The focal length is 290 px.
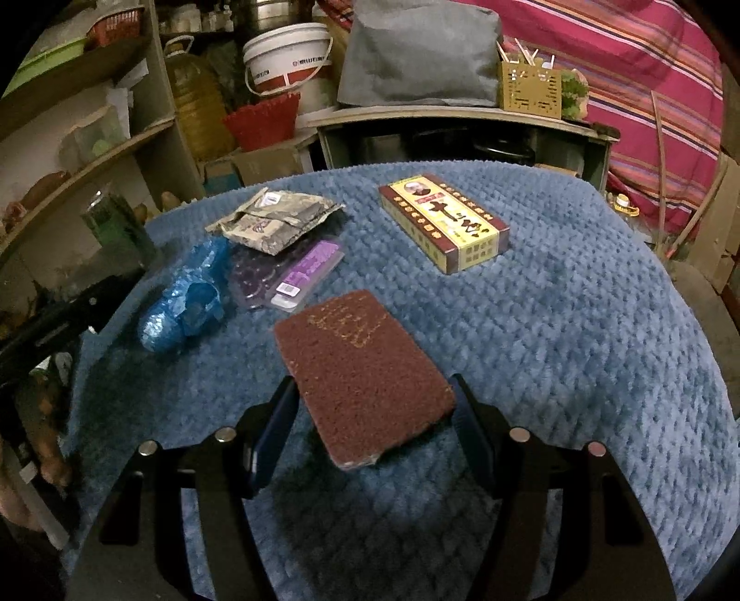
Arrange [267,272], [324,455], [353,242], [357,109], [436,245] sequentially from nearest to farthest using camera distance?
[324,455] < [436,245] < [267,272] < [353,242] < [357,109]

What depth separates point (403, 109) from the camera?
54.1 cm

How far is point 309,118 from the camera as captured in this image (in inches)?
28.78

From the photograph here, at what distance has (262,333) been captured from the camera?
17.9 centimetres

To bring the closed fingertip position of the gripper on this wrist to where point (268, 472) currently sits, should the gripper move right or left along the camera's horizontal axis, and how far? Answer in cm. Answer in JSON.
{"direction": "left", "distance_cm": 3.1}

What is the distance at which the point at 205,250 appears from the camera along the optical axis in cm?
21.8

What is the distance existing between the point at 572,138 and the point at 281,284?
76.8 cm

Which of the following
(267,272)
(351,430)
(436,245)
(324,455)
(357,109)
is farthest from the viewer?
(357,109)

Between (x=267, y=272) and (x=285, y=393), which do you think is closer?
(x=285, y=393)

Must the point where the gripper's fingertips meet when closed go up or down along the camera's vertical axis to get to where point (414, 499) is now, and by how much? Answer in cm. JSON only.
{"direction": "down", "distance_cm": 4.4}

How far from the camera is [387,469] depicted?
0.108m

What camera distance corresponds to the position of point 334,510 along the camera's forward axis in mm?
97

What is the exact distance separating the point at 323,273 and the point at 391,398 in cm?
12.9

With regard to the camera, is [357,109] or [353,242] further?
[357,109]

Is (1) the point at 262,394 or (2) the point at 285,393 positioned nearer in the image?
(2) the point at 285,393

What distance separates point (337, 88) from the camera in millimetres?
742

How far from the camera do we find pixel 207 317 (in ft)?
0.592

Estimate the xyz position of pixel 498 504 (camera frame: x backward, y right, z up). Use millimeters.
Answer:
(-88, 53, -83)

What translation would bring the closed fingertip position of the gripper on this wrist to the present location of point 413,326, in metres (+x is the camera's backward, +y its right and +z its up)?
(-0.035, 0.024, 0.023)

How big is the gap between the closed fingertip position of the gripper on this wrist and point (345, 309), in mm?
39

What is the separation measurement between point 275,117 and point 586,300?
754 millimetres

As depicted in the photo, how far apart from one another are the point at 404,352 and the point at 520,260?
0.130 meters

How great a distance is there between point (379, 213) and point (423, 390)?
200 millimetres

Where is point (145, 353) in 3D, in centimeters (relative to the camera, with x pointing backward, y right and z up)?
(-18.2, -19.0, -4.2)

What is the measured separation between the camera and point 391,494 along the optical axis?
10.0 cm

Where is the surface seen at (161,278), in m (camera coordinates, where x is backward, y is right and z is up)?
(-0.261, -0.241, 0.029)
